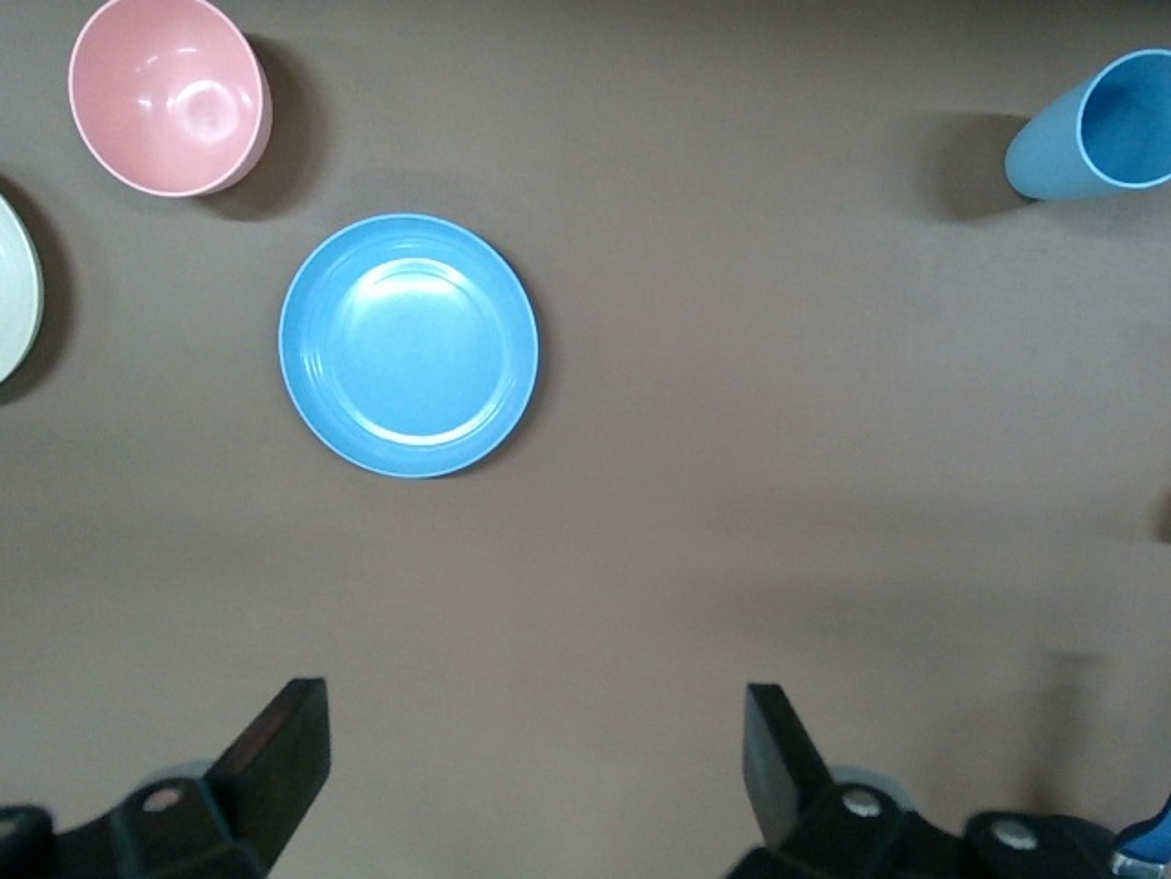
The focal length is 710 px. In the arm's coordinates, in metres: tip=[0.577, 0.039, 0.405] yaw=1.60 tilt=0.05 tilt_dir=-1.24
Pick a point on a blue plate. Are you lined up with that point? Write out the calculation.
Blue plate: pixel (408, 328)
Where the gripper would land: (594, 452)
Error right in the picture: about -0.141 m
Error up in the picture: about 0.098 m
Picture right, in the arm's axes = (cos(yaw), sin(yaw)) = (cos(1.60), sin(1.60)) = (-0.029, 1.000)
Picture up, in the arm's axes = (-sin(yaw), cos(yaw)) = (-1.000, -0.029)
Move = error right * picture right + error up * picture up = -0.141 * (-0.029, 1.000) + 0.098 * (-1.000, -0.029) = (-0.094, -0.144) m
Goal = tip + move = (0.577, 0.039) + (-0.094, -0.144) = (0.483, -0.105) m
Distance to move = sqrt((-0.094)^2 + (-0.144)^2) = 0.172 m
Lined up (within 0.02 m)? 0.172 >= 0.02, so no
